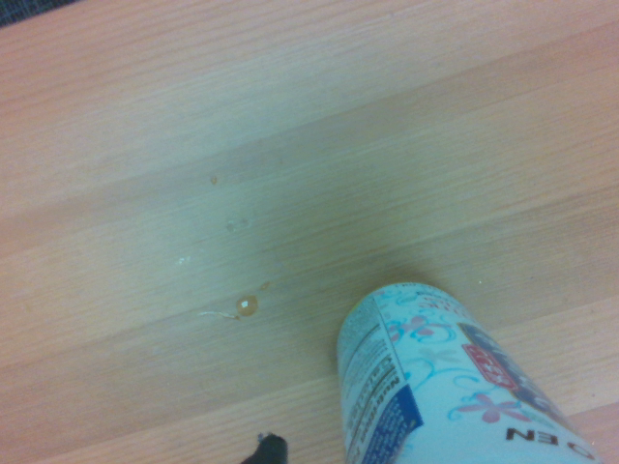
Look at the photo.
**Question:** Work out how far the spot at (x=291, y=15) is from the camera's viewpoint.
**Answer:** From the lens, the spot at (x=291, y=15) is about 19.5 centimeters away.

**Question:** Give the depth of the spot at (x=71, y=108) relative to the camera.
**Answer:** The distance between the lens and the spot at (x=71, y=108) is 20.0 centimeters.

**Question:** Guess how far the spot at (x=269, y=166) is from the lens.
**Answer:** The spot at (x=269, y=166) appears at a camera distance of 20.3 centimeters.

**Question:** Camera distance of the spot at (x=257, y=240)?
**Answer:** The camera sees the spot at (x=257, y=240) at a depth of 20.7 centimeters.

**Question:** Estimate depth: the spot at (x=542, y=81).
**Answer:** The distance between the lens and the spot at (x=542, y=81) is 19.9 centimeters.

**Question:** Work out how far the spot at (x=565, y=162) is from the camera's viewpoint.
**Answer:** The camera sees the spot at (x=565, y=162) at a depth of 20.3 centimeters.

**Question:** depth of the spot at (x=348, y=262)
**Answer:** The camera is separated from the spot at (x=348, y=262) by 20.9 centimeters.

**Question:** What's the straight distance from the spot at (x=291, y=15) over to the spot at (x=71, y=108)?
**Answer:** Straight-line distance, the spot at (x=291, y=15) to the spot at (x=71, y=108): 8.1 centimeters.

